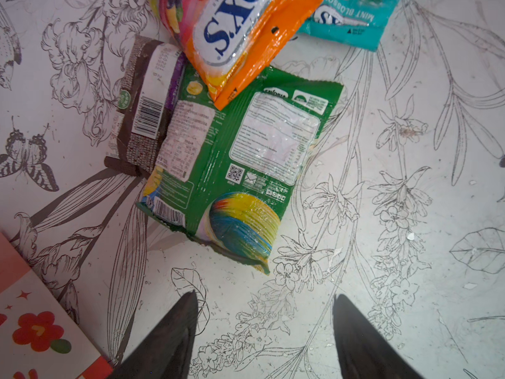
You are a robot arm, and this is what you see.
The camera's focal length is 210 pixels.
Would a move to the left bring the gripper in line with the teal packet @ (346, 21)? Reply YES or NO.
=> NO
Left/right offset of the green packet @ (217, 191) with respect to the end effector?
=> Looks like 0.034 metres left.
What is the remaining forward travel for the fingers to reach the teal packet @ (346, 21)?
=> That'd be 0.133 metres.
Gripper vs the teal packet @ (346, 21) in the camera picture: move up or move down to point straight at it?
=> Up, in its own frame.
